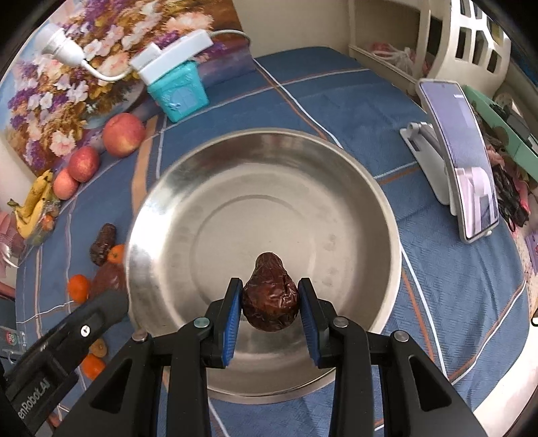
From the look of it, the dark wrinkled fruit at pixel (269, 299) is 9.8 cm from the camera.
The dark wrinkled fruit at pixel (269, 299) has a width of 3.0 cm.
From the lens, the teal box at pixel (178, 91) is about 23.3 cm away.
